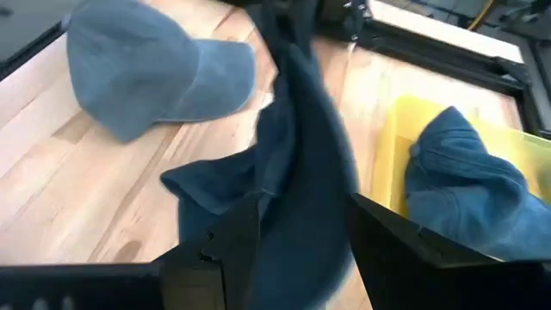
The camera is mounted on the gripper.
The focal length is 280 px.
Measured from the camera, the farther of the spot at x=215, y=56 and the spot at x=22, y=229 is the spot at x=215, y=56.
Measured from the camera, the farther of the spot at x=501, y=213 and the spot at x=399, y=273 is the spot at x=501, y=213.
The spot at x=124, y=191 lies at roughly thirty centimetres from the camera.
